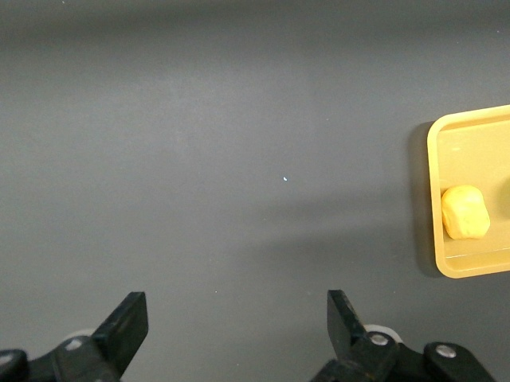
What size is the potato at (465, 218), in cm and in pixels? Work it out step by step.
Actual span ≈ 8.2 cm
Opposite edges: (462, 185), (468, 238)
Span in the image = √((468 - 462)² + (238 - 185)²) = 53 px
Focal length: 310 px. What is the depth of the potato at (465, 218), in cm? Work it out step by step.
Depth = focal length · actual span / span in the image = 310 · 8.2 / 53 = 48.0 cm
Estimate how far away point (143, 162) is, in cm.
49.7
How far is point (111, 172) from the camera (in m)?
0.499
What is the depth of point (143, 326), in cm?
14.8
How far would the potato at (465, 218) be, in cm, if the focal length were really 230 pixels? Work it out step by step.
Depth = focal length · actual span / span in the image = 230 · 8.2 / 53 = 35.6 cm
